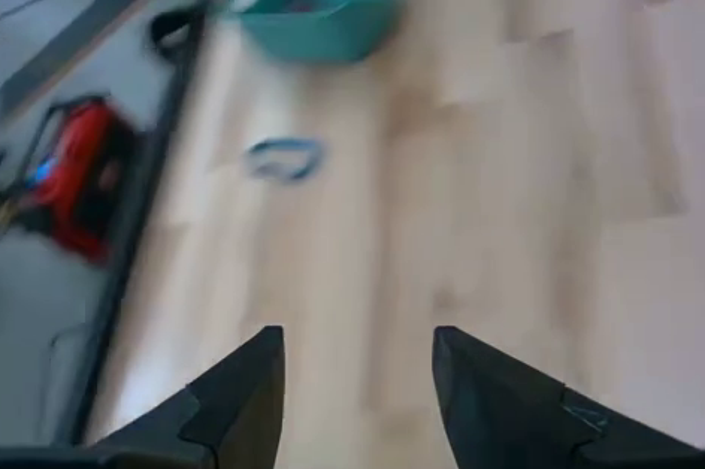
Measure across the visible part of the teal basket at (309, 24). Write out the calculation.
Physical span ≈ 13.1 cm
Edges: (242, 26), (392, 26)
Span in pixels = 392 - 242 = 150 px
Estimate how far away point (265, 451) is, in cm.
8.4
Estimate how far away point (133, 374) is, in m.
0.385
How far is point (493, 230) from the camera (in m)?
0.299
